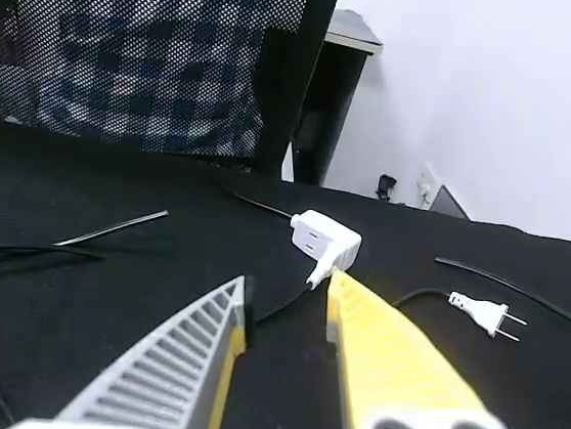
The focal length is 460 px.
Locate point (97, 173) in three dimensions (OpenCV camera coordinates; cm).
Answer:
(-15.0, -3.3, 36.7)

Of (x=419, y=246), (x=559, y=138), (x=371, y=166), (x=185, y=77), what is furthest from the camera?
(x=371, y=166)

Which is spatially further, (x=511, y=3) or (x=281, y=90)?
(x=511, y=3)

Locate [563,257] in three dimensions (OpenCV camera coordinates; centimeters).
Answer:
(26.7, 4.1, 45.5)

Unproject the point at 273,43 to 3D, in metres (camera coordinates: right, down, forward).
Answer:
(-0.012, -0.171, 0.460)

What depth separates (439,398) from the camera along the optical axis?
3.32 inches

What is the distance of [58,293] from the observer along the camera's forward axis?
258 mm

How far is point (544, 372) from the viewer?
1.018 feet

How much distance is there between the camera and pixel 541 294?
1.280ft

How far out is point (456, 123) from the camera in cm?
143.7

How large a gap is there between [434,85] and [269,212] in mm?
1369

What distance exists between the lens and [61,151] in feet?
1.25

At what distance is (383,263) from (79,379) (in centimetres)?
23.1

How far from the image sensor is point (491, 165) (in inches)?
49.33

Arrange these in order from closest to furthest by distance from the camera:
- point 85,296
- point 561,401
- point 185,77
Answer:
point 85,296 → point 561,401 → point 185,77

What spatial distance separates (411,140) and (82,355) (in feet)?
5.18

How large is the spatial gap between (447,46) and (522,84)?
0.41 meters

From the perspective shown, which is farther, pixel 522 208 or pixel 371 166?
pixel 371 166

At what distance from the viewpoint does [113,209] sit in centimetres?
33.4

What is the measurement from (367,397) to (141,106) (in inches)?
17.11

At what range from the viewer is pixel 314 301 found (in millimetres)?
309

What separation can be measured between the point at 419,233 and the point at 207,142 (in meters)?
0.24

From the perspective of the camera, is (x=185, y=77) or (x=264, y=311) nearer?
(x=264, y=311)
